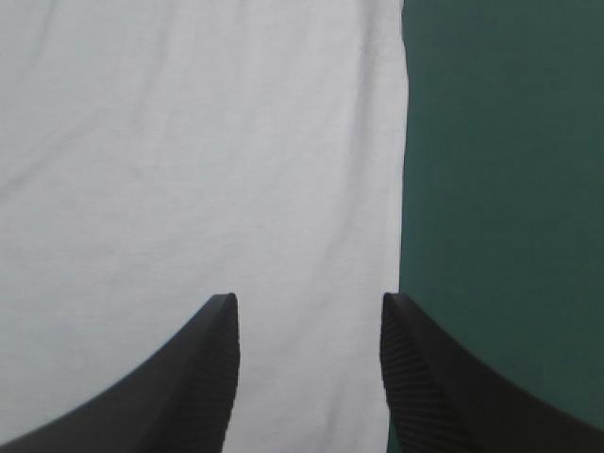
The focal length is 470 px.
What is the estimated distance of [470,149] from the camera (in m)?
0.283

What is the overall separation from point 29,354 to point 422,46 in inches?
11.84

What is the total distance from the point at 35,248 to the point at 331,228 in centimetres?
17.2

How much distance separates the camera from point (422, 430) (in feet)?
0.285

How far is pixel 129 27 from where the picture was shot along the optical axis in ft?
1.115

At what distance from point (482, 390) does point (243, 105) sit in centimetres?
26.0

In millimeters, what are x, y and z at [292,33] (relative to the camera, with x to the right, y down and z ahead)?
(-6, -121, 331)

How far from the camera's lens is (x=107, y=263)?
0.875 ft

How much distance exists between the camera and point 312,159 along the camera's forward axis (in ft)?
0.945

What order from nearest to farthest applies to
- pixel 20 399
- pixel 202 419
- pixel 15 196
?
pixel 202 419
pixel 20 399
pixel 15 196

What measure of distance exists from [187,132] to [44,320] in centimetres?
13.5

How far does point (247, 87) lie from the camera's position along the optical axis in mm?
313

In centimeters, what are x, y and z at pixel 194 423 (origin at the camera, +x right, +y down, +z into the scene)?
(-1.8, 3.8, 8.2)

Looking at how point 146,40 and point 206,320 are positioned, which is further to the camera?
point 146,40

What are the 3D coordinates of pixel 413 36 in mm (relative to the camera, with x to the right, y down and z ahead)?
(78, -116, 323)

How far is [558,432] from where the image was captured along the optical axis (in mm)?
63

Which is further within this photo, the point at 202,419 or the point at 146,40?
the point at 146,40

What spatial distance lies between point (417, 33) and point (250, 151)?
0.472ft

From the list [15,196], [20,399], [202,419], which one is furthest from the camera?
[15,196]

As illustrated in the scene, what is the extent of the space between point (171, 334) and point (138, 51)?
0.201 metres

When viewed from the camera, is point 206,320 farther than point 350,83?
No

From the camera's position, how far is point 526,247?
256mm

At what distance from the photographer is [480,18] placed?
325 mm
